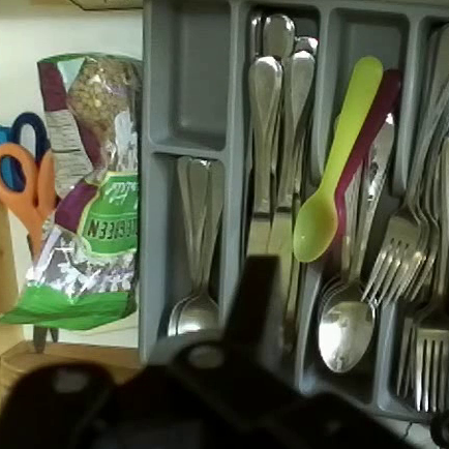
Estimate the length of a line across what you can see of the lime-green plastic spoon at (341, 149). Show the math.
Real size ≈ 16.1 cm
Endpoints: (304, 262), (372, 57)
Size in pixels = √((372 - 304)² + (262 - 57)²) = 216 px
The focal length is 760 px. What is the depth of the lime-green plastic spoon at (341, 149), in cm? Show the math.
Depth = focal length · real size / size in pixels = 760 · 16.1 / 216 = 56.6 cm
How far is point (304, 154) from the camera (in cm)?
56.9
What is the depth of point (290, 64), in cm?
54.5
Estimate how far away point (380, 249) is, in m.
0.567
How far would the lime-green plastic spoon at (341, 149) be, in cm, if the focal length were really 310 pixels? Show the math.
Depth = focal length · real size / size in pixels = 310 · 16.1 / 216 = 23.1 cm
